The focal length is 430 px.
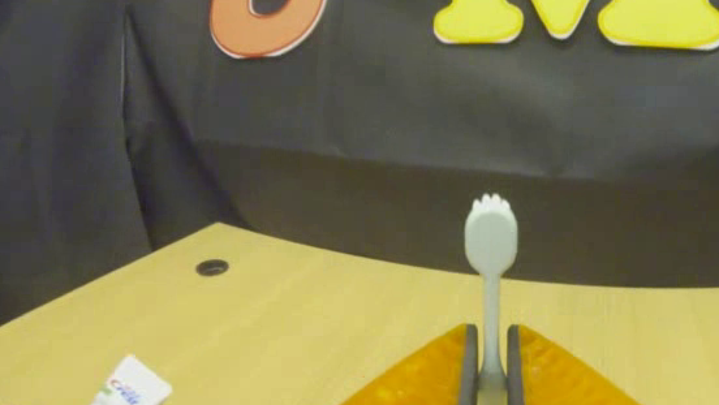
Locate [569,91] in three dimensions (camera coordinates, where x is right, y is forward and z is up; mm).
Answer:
(223, 391, 135)

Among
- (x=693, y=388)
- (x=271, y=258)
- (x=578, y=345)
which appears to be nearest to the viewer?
(x=693, y=388)

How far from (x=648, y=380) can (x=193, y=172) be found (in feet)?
2.59

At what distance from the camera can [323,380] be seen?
0.38 meters

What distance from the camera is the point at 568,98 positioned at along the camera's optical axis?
0.39m

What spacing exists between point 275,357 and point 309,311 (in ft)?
0.30

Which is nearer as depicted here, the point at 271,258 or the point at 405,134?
the point at 405,134

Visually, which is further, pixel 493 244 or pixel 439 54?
pixel 439 54

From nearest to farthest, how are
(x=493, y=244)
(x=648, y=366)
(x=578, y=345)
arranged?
(x=493, y=244)
(x=648, y=366)
(x=578, y=345)

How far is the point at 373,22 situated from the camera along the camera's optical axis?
1.629 ft

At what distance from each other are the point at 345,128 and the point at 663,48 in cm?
40.8

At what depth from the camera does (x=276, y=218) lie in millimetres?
679

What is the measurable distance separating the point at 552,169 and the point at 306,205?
36.2cm

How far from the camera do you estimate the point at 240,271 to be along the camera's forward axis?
1.956 ft

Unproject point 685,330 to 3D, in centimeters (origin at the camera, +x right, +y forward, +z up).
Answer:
(33.7, 33.5, -17.9)

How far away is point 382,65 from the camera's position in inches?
19.85

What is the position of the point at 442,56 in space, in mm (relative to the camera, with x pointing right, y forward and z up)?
(93, 462, 197)

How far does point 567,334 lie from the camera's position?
38.9 cm

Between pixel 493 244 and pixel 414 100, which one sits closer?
pixel 493 244

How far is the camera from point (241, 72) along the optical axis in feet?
2.06

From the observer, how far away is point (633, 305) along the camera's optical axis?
404 millimetres

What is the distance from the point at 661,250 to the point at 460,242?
25.6 cm

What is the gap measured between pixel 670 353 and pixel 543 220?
0.764 ft
